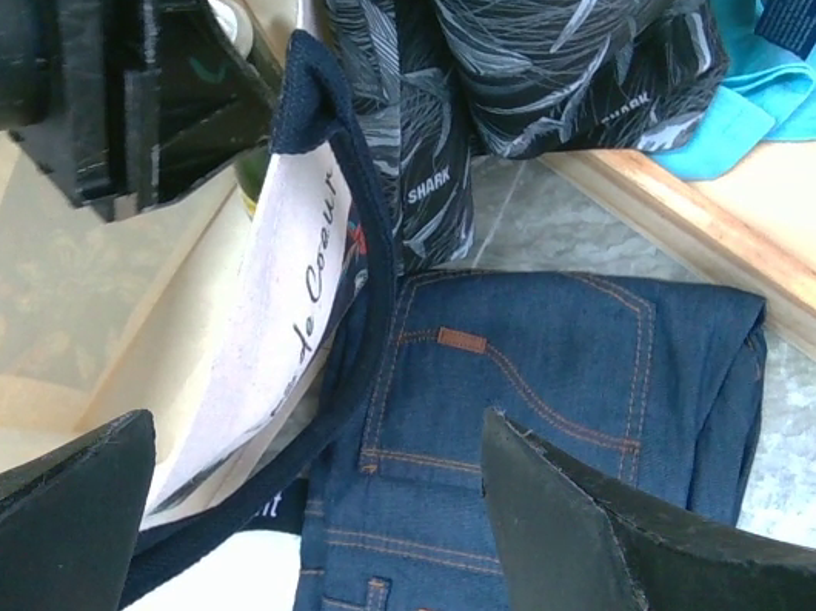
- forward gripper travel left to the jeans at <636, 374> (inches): 5.1
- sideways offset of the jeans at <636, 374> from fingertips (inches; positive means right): 6.9
